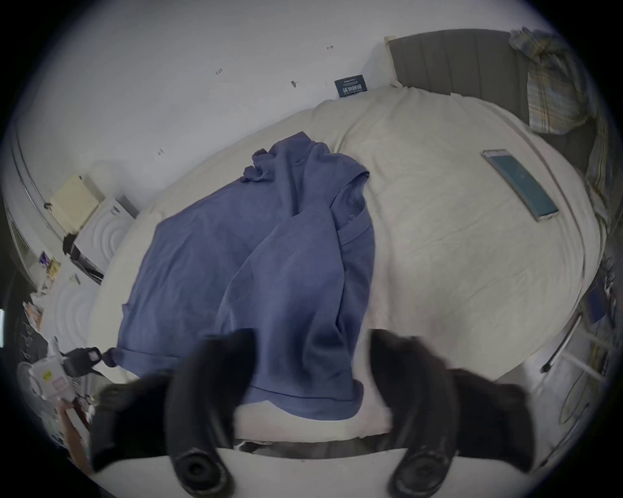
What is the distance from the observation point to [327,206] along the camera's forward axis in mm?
237

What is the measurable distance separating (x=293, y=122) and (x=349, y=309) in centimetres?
79.6

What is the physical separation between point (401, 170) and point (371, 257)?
159 mm

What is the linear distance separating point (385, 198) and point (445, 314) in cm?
15.7

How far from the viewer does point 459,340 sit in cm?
10.7

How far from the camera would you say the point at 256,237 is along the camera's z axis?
0.262 metres

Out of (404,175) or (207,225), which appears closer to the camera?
(404,175)

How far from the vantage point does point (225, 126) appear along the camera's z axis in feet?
2.877

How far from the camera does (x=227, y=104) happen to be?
2.557ft

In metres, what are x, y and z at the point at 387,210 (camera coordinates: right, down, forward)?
(0.093, -0.047, 0.209)

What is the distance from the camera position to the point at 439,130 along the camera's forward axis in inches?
10.53

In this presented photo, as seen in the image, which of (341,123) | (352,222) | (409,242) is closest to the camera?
(409,242)

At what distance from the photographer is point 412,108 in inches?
14.28

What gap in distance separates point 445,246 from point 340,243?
0.374 ft

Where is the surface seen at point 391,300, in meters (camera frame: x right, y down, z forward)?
(0.072, 0.046, 0.151)

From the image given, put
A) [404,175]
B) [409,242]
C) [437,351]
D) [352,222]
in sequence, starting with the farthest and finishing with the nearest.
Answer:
[404,175]
[352,222]
[409,242]
[437,351]

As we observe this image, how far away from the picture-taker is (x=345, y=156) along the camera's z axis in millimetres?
287

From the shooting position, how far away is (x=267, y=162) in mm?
353

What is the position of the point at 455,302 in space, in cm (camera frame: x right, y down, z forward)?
(12.7, 4.7, 12.6)

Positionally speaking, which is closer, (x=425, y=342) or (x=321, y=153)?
(x=425, y=342)

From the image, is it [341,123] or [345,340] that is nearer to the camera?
[345,340]

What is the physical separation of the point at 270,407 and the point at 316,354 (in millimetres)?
77

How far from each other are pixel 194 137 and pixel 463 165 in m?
1.324
